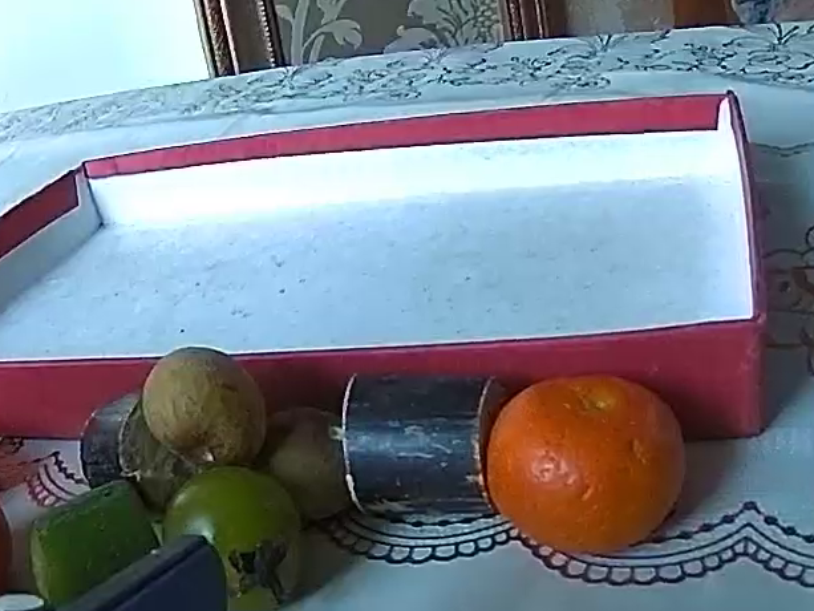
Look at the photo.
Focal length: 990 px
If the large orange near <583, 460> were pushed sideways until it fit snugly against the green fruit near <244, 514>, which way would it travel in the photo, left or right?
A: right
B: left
B
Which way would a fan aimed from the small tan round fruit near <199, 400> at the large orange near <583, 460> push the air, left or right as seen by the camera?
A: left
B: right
B
